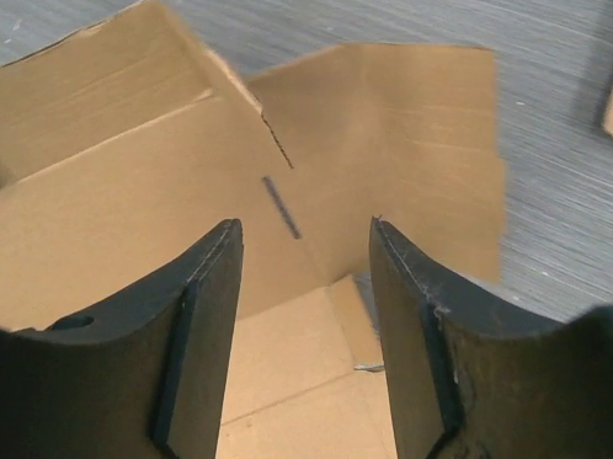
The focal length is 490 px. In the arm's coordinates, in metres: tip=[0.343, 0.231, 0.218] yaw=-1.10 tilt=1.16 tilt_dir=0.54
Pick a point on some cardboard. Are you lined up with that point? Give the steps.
Cardboard: at (122, 139)
Where the gripper would land if it went straight down: (352, 272)
Error right in the picture ≈ -0.086 m
Error up in the picture ≈ 0.046 m
Picture right, in the arm's axes = (cos(yaw), sin(yaw)) = (cos(-1.10), sin(-1.10)) = (0.454, -0.891)
Picture up, in the arm's axes = (-sin(yaw), cos(yaw)) = (0.891, 0.454)
Move = error right · picture right + error up · picture up = -0.086 · (0.454, -0.891) + 0.046 · (0.891, 0.454) = (0.002, 0.098) m
Target = tip + move = (0.343, 0.231) + (0.002, 0.098) = (0.345, 0.329) m
Distance to move = √(0.002² + 0.098²) = 0.098 m
Lined up (within 0.02 m)? 0.098 ≥ 0.02, so no
